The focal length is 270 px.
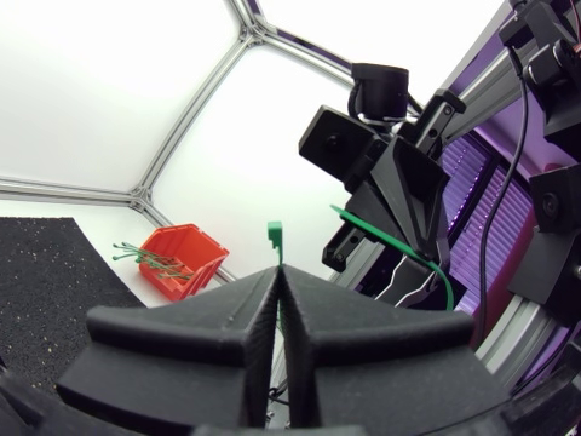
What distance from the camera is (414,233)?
11.8 centimetres

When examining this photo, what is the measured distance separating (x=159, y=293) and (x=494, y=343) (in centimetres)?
62.7

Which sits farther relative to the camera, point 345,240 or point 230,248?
point 230,248

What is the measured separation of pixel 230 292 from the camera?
69 mm

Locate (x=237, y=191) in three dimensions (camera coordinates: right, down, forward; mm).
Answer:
(-168, -82, 861)

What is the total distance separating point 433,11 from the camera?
0.356 meters

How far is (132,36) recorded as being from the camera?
1.570 ft

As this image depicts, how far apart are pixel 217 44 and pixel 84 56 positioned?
0.478 meters

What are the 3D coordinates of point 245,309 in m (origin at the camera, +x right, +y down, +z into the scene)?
(-0.010, 0.020, 0.057)

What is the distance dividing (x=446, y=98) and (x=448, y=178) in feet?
0.179

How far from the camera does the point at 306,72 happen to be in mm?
820

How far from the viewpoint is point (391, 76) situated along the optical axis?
0.245 meters

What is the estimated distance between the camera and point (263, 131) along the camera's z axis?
0.845 m

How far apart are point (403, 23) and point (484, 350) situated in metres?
0.596

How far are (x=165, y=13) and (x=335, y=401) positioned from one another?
0.795 meters

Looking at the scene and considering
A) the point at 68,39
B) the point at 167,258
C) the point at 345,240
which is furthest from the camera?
the point at 167,258

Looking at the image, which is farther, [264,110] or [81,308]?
[264,110]

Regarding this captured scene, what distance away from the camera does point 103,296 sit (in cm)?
41.3

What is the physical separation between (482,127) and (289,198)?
2344mm

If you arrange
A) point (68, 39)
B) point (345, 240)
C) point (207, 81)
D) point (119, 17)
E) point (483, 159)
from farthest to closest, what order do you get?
point (483, 159), point (207, 81), point (119, 17), point (68, 39), point (345, 240)

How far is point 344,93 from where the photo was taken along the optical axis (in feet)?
2.641

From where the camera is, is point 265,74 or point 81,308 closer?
point 81,308

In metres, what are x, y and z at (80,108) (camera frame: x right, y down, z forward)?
(-0.510, -0.257, 0.483)
